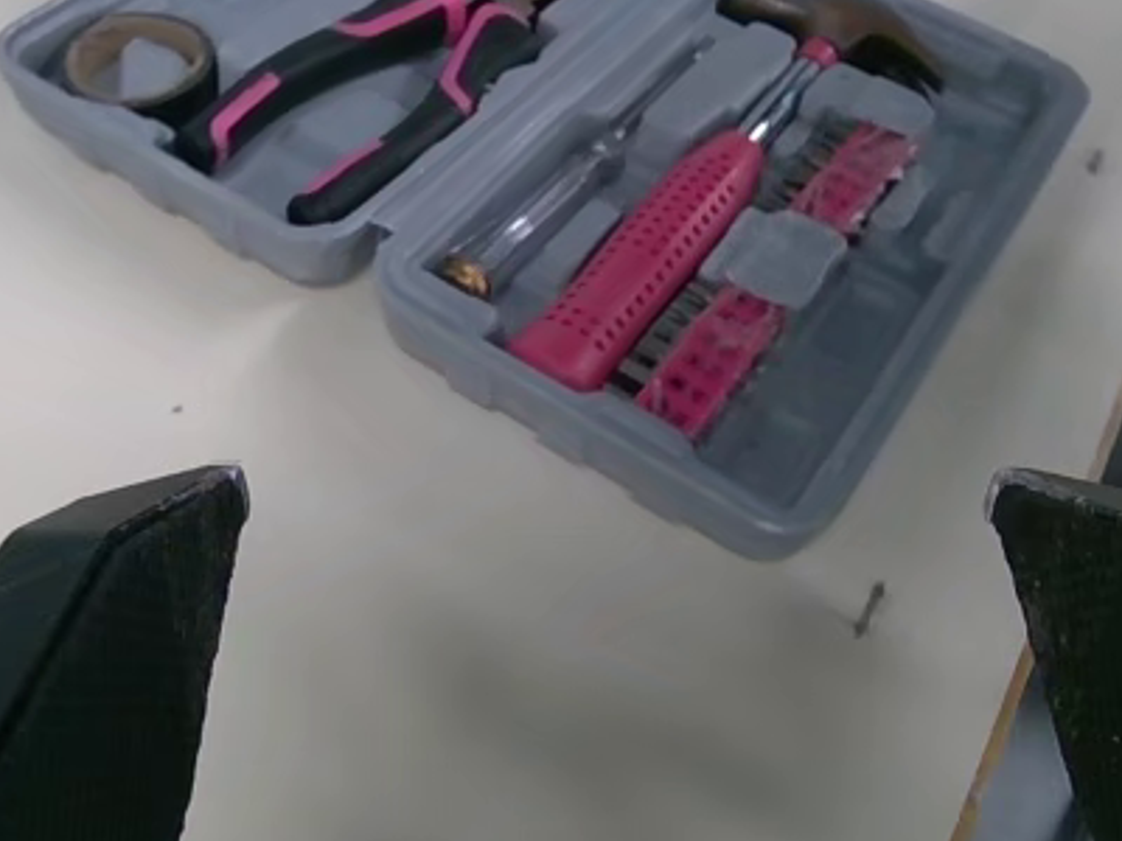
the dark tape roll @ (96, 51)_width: 43 mm
